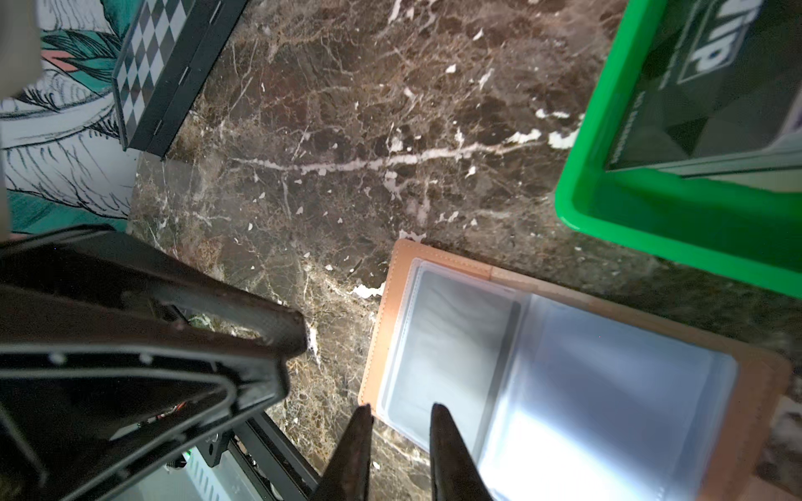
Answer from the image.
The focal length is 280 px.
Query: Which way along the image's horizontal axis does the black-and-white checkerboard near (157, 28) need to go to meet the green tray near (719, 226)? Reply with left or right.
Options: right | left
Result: right
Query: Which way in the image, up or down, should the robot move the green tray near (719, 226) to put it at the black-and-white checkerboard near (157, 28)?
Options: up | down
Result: up
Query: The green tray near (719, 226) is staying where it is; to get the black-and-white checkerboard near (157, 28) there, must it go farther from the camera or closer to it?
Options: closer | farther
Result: closer
